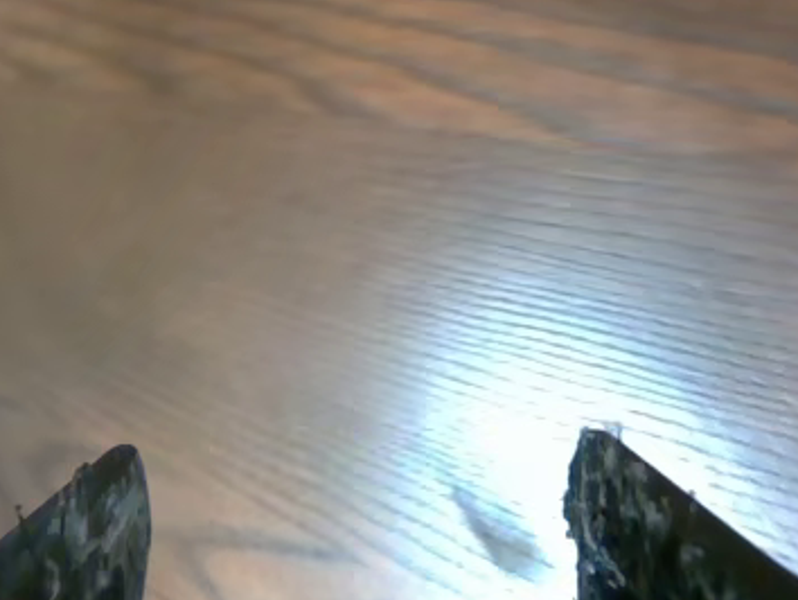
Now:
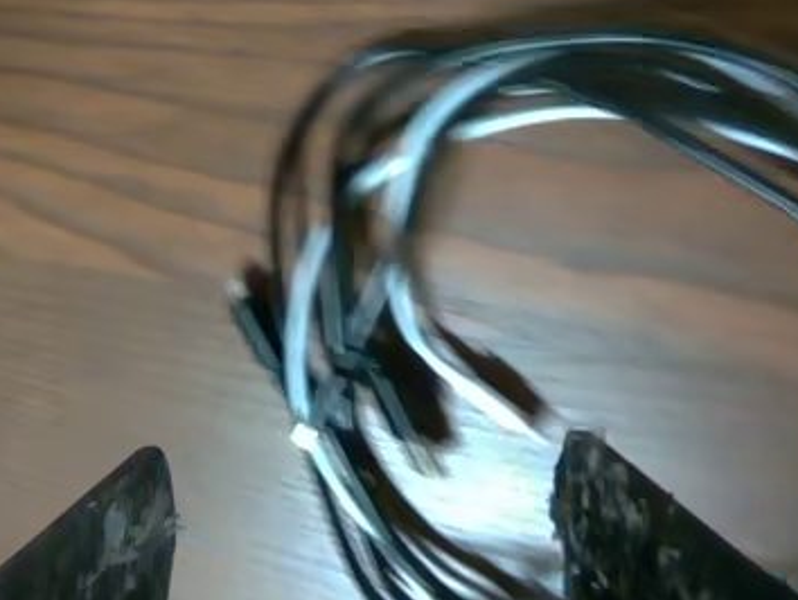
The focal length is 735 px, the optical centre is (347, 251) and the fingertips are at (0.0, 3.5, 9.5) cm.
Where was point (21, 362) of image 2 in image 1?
[385, 229]
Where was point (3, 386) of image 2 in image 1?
[361, 255]
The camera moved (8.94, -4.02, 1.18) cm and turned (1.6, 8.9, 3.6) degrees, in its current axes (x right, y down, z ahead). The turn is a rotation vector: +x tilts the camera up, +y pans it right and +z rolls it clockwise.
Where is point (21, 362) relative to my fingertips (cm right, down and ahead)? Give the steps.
Match in image 1: (385, 229)
Lens distortion: small
With the camera's turn undone = (385, 229) rotated by (-1.6, -8.9, -3.6) degrees = (270, 251)
Parallax in x = 270 - 21 = 249 px
Pixels from centre = 270 - 347 = -77 px
Depth = (focal length * move right - pixels from centre * move ahead) / parallax = (735 * 8.94 - (-77) * 1.18) / 249 = (6570.9 - (-90.86)) / 249 = 6661.76 / 249 = 26.8 cm
Right of the camera = (x - centre x) * depth / focal length = (21 - 347) * 26.8 / 735 = -11.9 cm
Down from the camera = (y - centre y) * depth / focal length = (362 - 251) * 26.8 / 735 = 4.0 cm
Offset = (right, down, depth) - fingertips = (-11.9, 4.0, 26.8) - (0.0, 3.5, 9.5) = (-11.9, 0.5, 17.3) cm
If I closed now, would that point be between the fingertips? no
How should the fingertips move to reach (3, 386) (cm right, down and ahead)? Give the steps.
Match in image 1: (361, 255)
Lens distortion: small
With the camera's turn undone = (361, 255) rotated by (-1.6, -8.9, -3.6) degrees = (247, 278)
Parallax in x = 247 - 3 = 244 px
Pixels from centre = 247 - 347 = -100 px
Depth = (focal length * move right - pixels from centre * move ahead) / parallax = (735 * 8.94 - (-100) * 1.18) / 244 = (6570.9 - (-118)) / 244 = 6688.9 / 244 = 27.4 cm
Right of the camera = (x - centre x) * depth / focal length = (3 - 347) * 27.4 / 735 = -12.8 cm
Down from the camera = (y - centre y) * depth / focal length = (386 - 251) * 27.4 / 735 = 5.0 cm
Offset = (right, down, depth) - fingertips = (-12.8, 5.0, 27.4) - (0.0, 3.5, 9.5) = (-12.8, 1.5, 17.9) cm
If I closed now, would that point be between the fingertips? no
